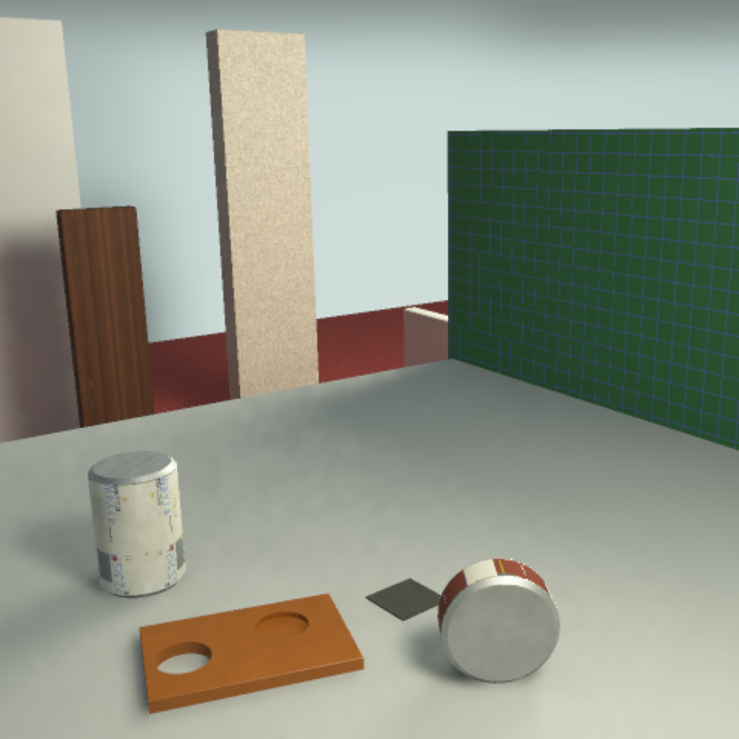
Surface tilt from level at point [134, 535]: 90 degrees
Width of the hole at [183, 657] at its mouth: 42 mm
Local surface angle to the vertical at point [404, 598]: 90 degrees
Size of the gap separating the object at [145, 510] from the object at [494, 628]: 257 mm
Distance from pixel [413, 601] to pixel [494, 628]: 139 mm
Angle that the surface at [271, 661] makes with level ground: 0 degrees
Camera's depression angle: 15 degrees
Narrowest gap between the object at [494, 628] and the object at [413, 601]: 71 mm
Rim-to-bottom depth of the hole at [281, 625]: 4 mm
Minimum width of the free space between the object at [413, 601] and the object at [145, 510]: 168 mm
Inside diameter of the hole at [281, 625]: 42 mm
